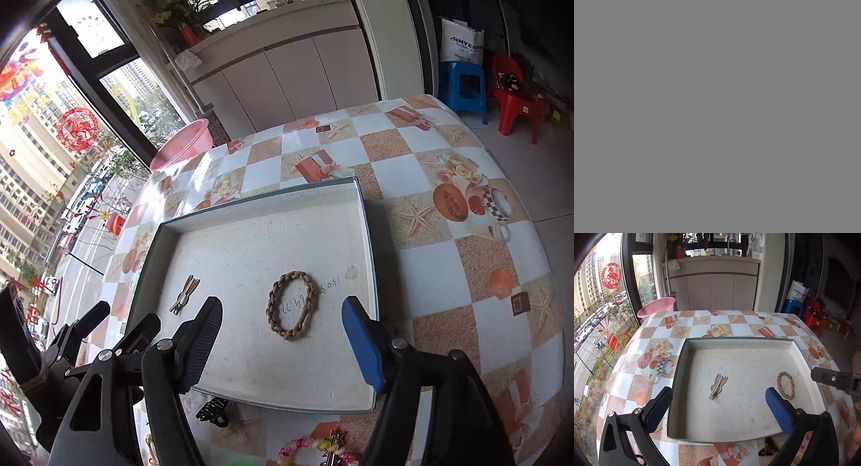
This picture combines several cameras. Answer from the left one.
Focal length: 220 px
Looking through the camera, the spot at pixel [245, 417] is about 16cm away.
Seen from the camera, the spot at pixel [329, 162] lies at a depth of 29cm.
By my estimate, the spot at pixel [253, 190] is 31cm from the camera.
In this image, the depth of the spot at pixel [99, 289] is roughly 34cm.
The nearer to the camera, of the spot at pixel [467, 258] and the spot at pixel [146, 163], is the spot at pixel [467, 258].
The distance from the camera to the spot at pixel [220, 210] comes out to 28cm.
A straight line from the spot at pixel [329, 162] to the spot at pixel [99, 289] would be 50cm long.
